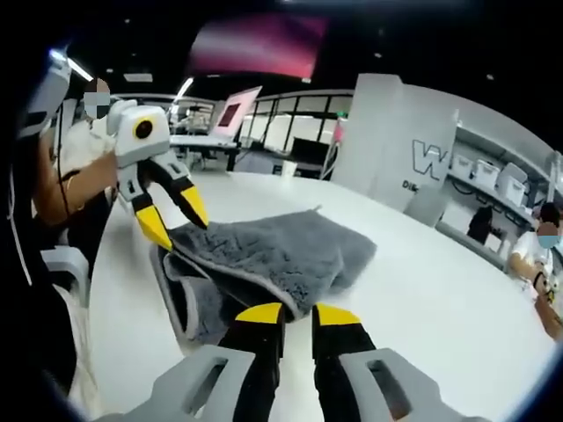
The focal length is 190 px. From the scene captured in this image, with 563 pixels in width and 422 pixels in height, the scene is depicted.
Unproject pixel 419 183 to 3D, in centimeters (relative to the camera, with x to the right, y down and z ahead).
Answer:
(190.2, -52.3, 227.5)

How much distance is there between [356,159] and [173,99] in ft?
16.824

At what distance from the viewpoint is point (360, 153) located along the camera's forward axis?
109.32 inches

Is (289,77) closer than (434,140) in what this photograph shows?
Yes

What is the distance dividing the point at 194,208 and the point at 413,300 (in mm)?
325

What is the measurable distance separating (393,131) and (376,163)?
0.608 metres

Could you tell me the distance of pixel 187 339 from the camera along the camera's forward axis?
11.4 cm

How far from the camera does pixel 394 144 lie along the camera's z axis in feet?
7.918

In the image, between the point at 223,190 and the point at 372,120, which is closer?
the point at 223,190

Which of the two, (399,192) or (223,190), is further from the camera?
(399,192)

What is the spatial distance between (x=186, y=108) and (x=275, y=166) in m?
3.979

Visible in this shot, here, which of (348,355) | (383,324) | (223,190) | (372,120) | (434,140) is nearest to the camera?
(348,355)

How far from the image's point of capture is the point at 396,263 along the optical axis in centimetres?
33.8

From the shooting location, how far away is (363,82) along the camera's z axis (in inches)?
96.72

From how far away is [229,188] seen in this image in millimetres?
541

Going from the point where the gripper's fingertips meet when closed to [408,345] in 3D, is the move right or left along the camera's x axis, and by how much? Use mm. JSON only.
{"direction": "right", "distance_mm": 125}

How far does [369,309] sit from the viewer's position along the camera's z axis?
0.664 ft

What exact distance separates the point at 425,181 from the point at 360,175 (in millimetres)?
1075

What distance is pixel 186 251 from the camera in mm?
166

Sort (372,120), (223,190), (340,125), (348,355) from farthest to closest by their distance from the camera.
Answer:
(340,125) → (372,120) → (223,190) → (348,355)

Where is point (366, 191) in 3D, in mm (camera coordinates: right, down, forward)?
(1206, -437, 2808)

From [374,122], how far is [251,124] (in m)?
4.113

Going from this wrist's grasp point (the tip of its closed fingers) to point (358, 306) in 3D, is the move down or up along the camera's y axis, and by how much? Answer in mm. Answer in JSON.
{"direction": "down", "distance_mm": 55}

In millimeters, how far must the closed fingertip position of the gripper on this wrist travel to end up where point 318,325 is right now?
46

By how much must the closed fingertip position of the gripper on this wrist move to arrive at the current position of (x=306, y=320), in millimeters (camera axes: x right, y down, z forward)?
(5, 51, 47)

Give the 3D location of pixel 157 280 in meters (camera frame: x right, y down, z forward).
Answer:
(-0.147, 0.068, 0.161)

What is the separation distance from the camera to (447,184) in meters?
1.889
